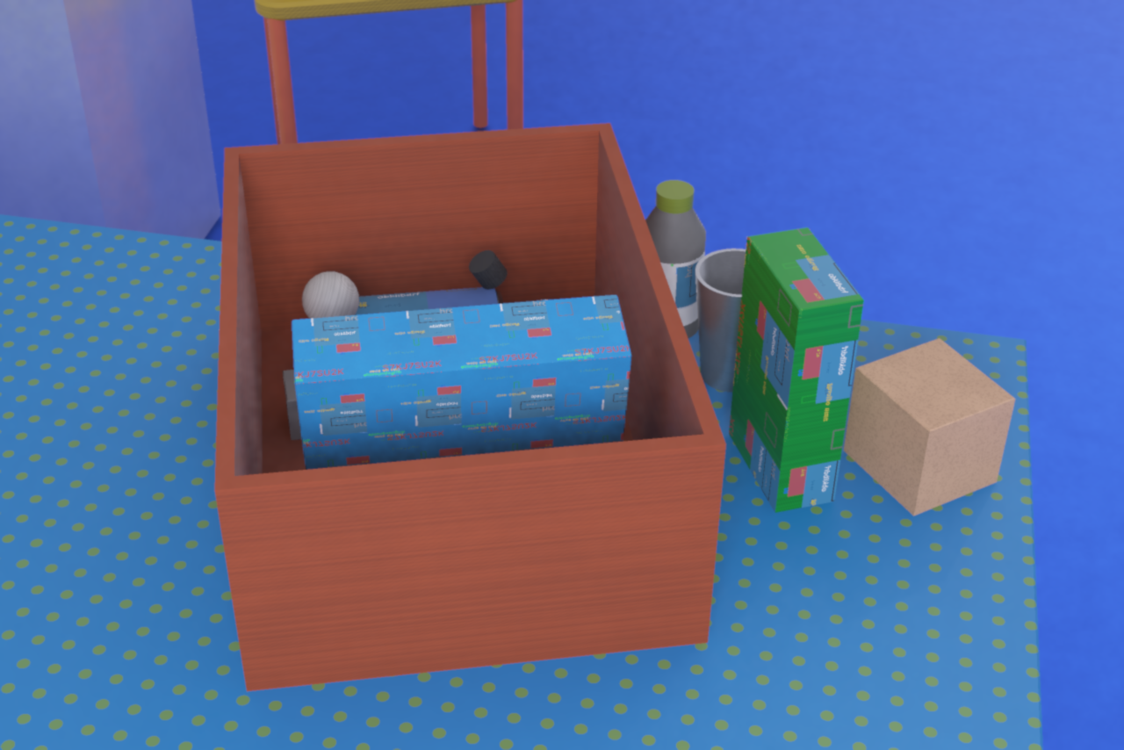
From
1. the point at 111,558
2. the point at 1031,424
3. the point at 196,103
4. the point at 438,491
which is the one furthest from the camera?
the point at 196,103

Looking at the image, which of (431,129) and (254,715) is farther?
(431,129)

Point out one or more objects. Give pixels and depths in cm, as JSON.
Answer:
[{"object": "cap", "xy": [487, 270], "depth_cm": 126.0}]

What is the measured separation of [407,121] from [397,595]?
2274 mm

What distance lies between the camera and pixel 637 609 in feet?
3.42

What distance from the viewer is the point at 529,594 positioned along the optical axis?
3.348 ft

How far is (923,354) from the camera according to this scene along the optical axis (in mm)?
1195

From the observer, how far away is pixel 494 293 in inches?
50.03

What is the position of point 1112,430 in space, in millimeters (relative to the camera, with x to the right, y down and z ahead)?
(824, 84, 2437)

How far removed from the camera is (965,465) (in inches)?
46.02

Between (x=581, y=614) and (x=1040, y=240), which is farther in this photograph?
(x=1040, y=240)

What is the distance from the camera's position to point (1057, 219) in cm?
291.2

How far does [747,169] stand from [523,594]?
2.12 metres

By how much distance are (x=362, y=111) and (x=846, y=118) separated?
95.4 centimetres

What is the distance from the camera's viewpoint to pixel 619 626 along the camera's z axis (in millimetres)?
1050

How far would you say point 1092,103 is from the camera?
10.721 ft

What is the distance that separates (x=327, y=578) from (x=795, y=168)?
7.230 ft

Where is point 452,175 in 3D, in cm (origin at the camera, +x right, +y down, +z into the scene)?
(-8.6, -15.7, 127.8)
